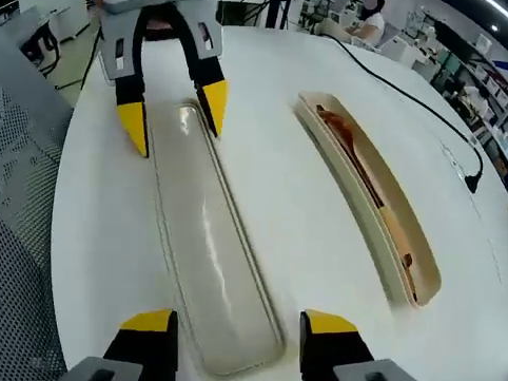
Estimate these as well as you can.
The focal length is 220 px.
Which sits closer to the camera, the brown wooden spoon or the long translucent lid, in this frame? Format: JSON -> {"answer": "long translucent lid"}
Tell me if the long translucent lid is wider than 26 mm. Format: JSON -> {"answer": true}
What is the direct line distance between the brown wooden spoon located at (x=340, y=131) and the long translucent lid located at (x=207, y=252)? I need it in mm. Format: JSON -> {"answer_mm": 177}
